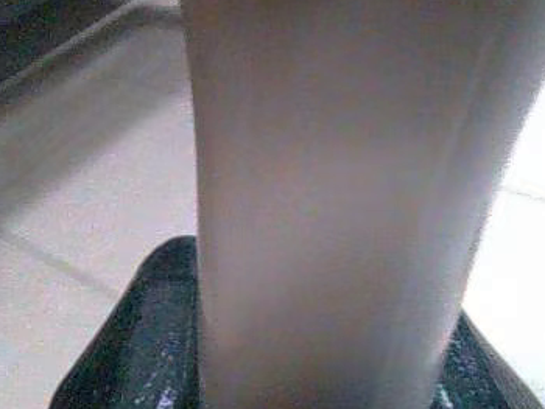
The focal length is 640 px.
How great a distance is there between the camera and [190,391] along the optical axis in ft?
0.197

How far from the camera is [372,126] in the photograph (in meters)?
0.065

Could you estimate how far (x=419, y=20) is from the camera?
60 millimetres

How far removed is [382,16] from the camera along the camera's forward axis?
60mm

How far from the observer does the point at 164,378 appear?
0.060 metres

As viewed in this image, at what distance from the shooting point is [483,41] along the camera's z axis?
2.40 inches

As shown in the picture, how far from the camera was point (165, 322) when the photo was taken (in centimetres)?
6.5
